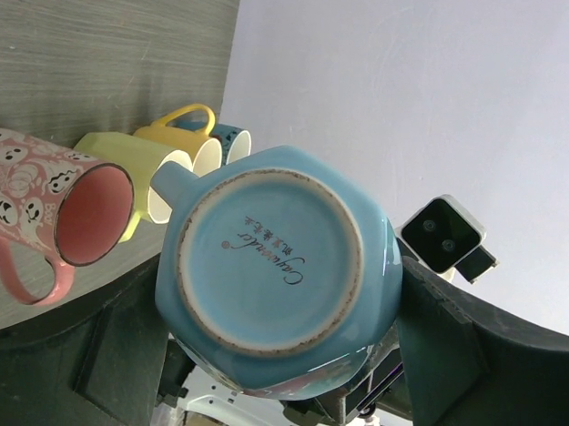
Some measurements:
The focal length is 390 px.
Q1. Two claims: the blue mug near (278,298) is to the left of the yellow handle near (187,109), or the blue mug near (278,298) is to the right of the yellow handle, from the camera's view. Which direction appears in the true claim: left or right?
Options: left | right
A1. right

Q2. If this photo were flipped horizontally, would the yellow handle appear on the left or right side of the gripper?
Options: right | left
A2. right

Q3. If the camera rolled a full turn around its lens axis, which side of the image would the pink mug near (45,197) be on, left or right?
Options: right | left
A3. left

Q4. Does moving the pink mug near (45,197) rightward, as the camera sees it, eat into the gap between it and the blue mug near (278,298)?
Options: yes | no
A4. yes

